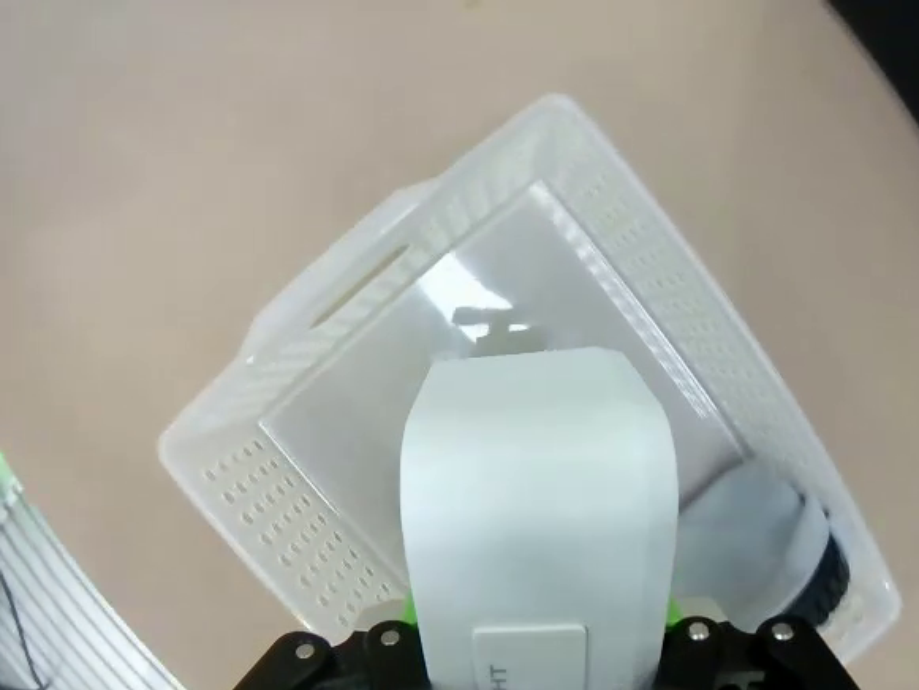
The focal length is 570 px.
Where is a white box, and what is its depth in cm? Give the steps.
Location: (537, 507)
Opposite edges: (405, 551), (674, 551)
Size in pixels = 674 - 405 = 269 px
Physical size ~ 4.5 cm
Distance from the camera = focal length * physical size / size in pixels = 570 * 4.5 / 269 = 9.5 cm
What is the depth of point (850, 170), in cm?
27.3
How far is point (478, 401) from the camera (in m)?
0.099
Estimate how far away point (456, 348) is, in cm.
27.6
